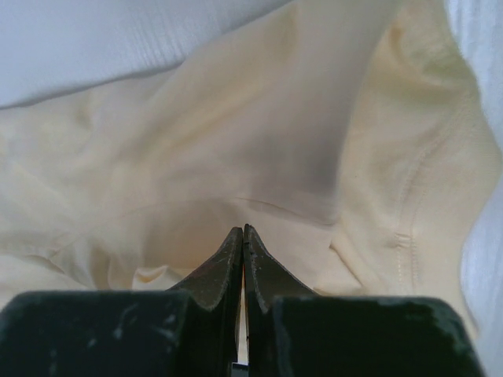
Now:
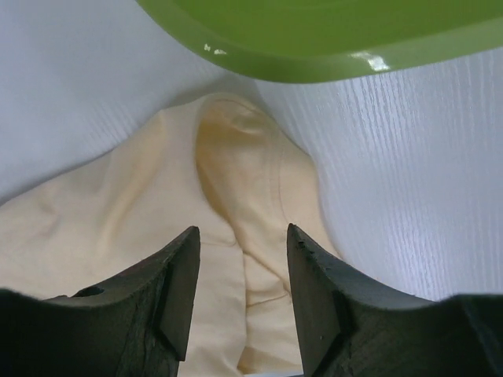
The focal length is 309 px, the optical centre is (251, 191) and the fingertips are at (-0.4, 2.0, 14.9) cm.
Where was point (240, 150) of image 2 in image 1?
[399, 108]
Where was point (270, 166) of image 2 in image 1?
[439, 143]
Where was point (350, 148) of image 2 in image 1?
out of view
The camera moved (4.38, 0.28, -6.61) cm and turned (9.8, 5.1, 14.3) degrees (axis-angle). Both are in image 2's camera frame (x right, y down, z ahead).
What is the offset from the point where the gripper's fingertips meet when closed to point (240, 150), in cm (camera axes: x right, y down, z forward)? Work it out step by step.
Match in image 1: (399, 108)
Lens distortion: small
Without the rotation = (399, 108) rotated by (-9.8, -5.1, -14.3) degrees = (345, 136)
Shift in x = 345 - 240 = 105 px
Pixels from centre = 345 - 251 = 94 px
Depth = (focal length × move right - pixels from centre × move ahead) / shift = (309 × 4.38 - 94 × (-6.61)) / 105 = (1353.42 - (-621.34)) / 105 = 1974.76 / 105 = 18.8 cm
Right of the camera = (x - centre x) × depth / focal length = (240 - 251) × 18.8 / 309 = -0.7 cm
Down from the camera = (y - centre y) × depth / focal length = (150 - 191) × 18.8 / 309 = -2.5 cm
From the fingertips = (right, down, depth) - fingertips = (-0.7, -2.5, 18.8) - (-0.4, 2.0, 14.9) = (-0.3, -4.5, 3.9) cm
Between the fingers? no
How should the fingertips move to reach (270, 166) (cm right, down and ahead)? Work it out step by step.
Match in image 1: (439, 143)
Lens distortion: small
Without the rotation = (439, 143) rotated by (-9.8, -5.1, -14.3) degrees = (390, 158)
Shift in x = 390 - 270 = 120 px
Pixels from centre = 390 - 251 = 139 px
Depth = (focal length × move right - pixels from centre × move ahead) / shift = (309 × 4.38 - 139 × (-6.61)) / 120 = (1353.42 - (-918.79)) / 120 = 2272.21 / 120 = 18.9 cm
Right of the camera = (x - centre x) × depth / focal length = (270 - 251) × 18.9 / 309 = 1.2 cm
Down from the camera = (y - centre y) × depth / focal length = (166 - 191) × 18.9 / 309 = -1.5 cm
From the fingertips = (right, down, depth) - fingertips = (1.2, -1.5, 18.9) - (-0.4, 2.0, 14.9) = (1.6, -3.5, 4.0) cm
Between the fingers? no
